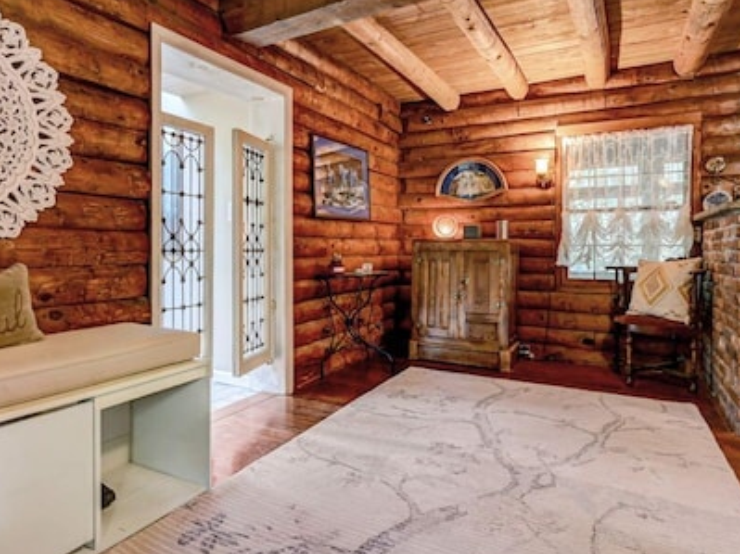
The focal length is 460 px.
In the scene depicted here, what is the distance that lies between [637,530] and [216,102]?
4115 millimetres

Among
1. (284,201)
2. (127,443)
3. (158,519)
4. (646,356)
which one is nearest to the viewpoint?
(158,519)

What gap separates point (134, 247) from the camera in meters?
2.35

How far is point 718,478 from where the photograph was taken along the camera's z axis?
227 centimetres

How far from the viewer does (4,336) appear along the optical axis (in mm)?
1630

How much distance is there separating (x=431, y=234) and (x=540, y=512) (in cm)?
358

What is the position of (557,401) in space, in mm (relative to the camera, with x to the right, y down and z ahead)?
(1304, 861, 3361)

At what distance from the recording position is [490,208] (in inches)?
195

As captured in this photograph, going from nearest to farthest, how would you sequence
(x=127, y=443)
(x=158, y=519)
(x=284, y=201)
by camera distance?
(x=158, y=519)
(x=127, y=443)
(x=284, y=201)

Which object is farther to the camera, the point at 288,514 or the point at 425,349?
the point at 425,349

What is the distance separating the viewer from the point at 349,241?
4445 millimetres

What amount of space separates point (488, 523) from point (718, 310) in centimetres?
260

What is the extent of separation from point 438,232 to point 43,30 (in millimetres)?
3838

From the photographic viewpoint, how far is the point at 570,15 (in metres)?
3.26

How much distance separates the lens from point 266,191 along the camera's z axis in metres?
3.61

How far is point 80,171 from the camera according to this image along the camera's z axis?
2.07 metres

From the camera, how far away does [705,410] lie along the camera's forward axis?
3.24 meters

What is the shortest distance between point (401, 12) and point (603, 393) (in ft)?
10.3

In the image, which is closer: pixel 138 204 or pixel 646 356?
pixel 138 204

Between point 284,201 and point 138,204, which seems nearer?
point 138,204

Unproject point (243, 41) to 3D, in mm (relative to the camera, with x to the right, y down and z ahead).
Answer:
(-831, -1547, 2935)

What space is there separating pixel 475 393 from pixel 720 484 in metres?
1.53

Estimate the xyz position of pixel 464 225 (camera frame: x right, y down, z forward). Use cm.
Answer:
(100, -57, 503)
